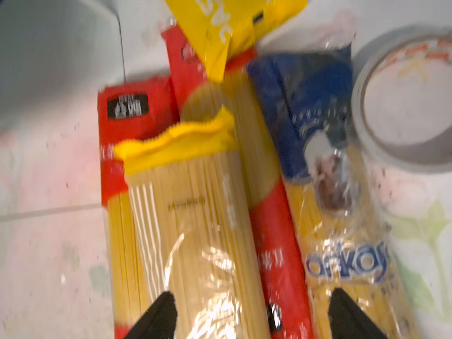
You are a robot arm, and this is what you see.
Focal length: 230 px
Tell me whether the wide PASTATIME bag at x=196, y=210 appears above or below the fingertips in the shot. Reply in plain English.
The wide PASTATIME bag at x=196, y=210 appears above the fingertips in the shot.
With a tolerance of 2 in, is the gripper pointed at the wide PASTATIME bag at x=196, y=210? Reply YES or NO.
YES
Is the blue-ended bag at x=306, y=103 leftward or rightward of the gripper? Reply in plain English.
To bring the tool in line with the blue-ended bag at x=306, y=103, nudge it right.
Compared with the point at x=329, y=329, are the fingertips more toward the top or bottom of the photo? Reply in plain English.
The fingertips are nearer the top of the photo than the point at x=329, y=329.
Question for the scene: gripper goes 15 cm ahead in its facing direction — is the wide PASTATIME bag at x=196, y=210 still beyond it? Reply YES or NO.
NO
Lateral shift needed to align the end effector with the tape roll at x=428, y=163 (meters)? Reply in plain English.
The lateral move that lines the hand up with the tape roll at x=428, y=163 is 0.123 m right.
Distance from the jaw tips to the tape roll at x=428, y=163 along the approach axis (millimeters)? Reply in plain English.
The axial distance from the jaws to the tape roll at x=428, y=163 is 80 mm.
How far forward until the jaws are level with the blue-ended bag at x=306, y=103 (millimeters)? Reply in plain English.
The approach-axis offset between the TCP and the blue-ended bag at x=306, y=103 is 103 mm.
